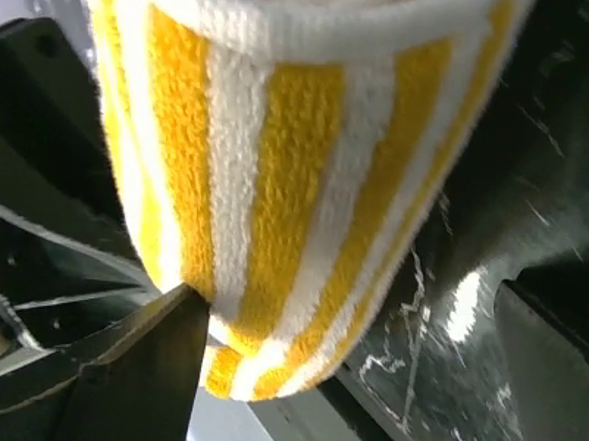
Seen from the wrist camera, the fluffy striped towel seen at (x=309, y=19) is offset from the fingertips by 0.5 cm to the left.
